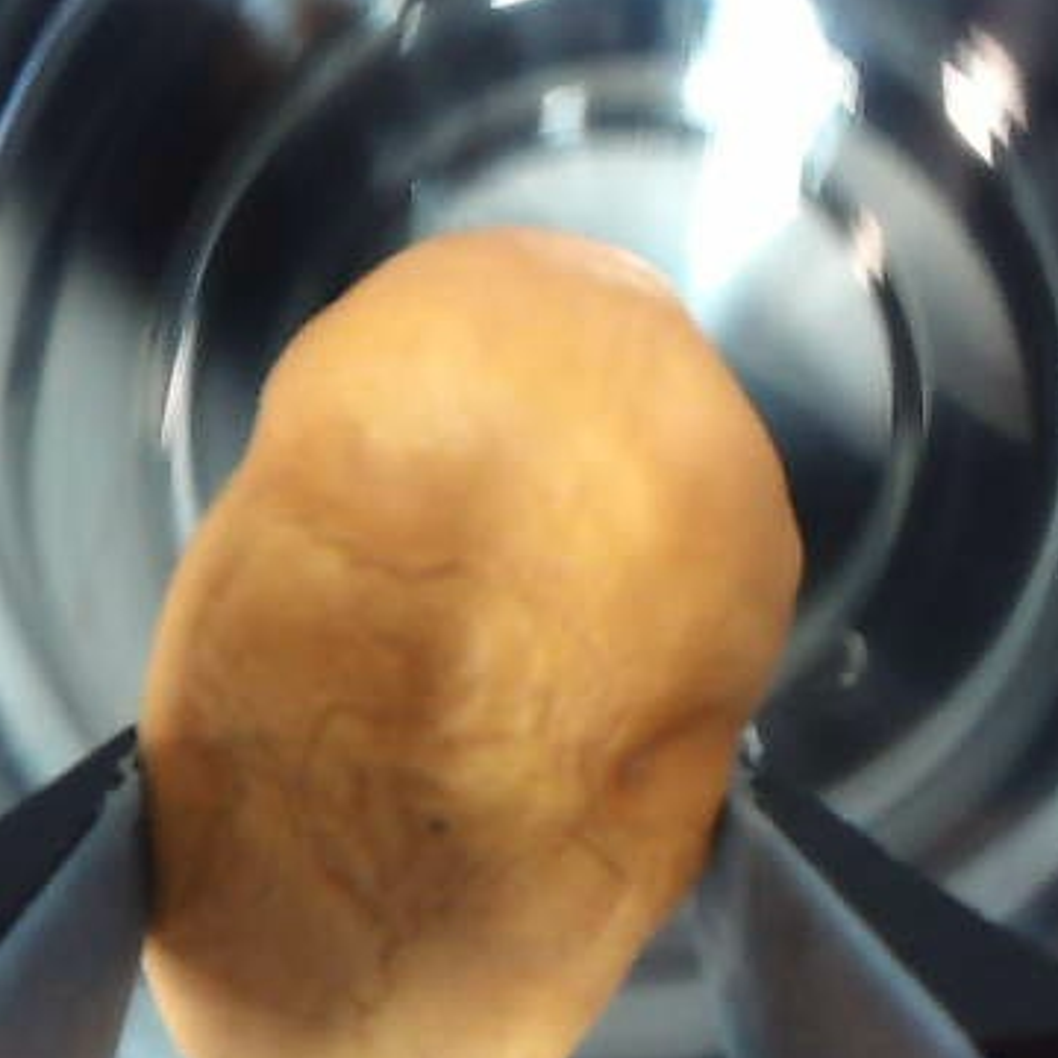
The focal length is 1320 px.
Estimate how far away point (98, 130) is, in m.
0.250
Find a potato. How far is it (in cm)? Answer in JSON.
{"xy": [474, 618], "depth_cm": 10.4}
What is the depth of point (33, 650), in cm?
22.6
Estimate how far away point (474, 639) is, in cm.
10.4
